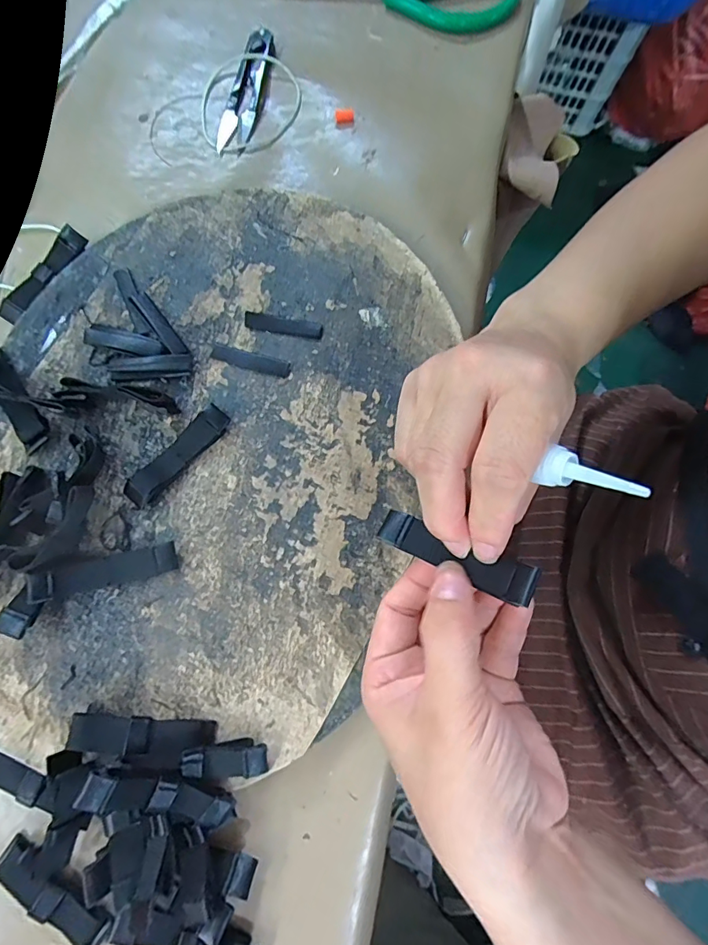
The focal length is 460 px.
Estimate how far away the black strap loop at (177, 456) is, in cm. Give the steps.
Endpoints: (129, 500), (224, 412)
Real span ≈ 7.3 cm
Span in pixels = sqrt((224 - 129)^2 + (500 - 412)^2) = 129 px
Depth = focal length * real span / span in pixels = 460 * 7.3 / 129 = 26.0 cm
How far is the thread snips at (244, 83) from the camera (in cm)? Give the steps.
Endpoints: (265, 28), (221, 154)
Real span ≈ 9.4 cm
Span in pixels = sqrt((265 - 221)^2 + (154 - 28)^2) = 133 px
Depth = focal length * real span / span in pixels = 460 * 9.4 / 133 = 32.5 cm
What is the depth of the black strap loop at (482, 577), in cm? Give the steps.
Endpoints: (380, 527), (535, 593)
Real span ≈ 7.0 cm
Span in pixels = sqrt((535 - 380)^2 + (593 - 527)^2) = 168 px
Depth = focal length * real span / span in pixels = 460 * 7.0 / 168 = 19.2 cm
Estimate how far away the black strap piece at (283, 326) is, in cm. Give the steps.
Endpoints: (244, 319), (323, 332)
Real span ≈ 4.8 cm
Span in pixels = sqrt((323 - 244)^2 + (332 - 319)^2) = 80 px
Depth = focal length * real span / span in pixels = 460 * 4.8 / 80 = 27.6 cm
